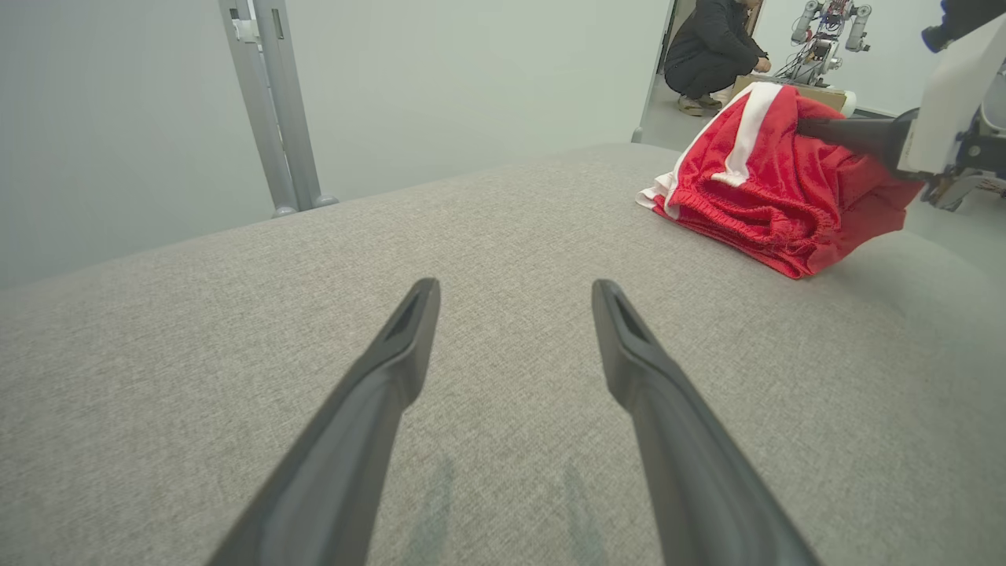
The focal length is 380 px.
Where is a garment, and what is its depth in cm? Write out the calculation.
Position in the image: (770, 189)
Opposite edges: (705, 126), (850, 251)
Apparent span = √((850 − 705)² + (251 − 126)²) = 191 px
Real span ≈ 14.9 cm
Distance from the camera = focal length × real span / apparent span = 380 × 14.9 / 191 = 29.6 cm
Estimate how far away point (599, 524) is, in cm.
13.3
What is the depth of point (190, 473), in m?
0.132
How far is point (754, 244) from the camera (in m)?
0.297
